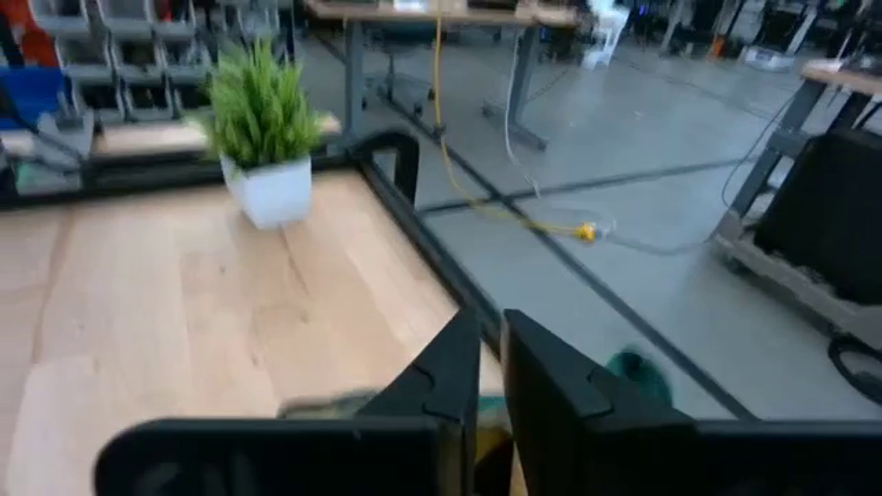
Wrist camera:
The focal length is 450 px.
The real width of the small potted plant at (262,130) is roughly 10 centimetres.
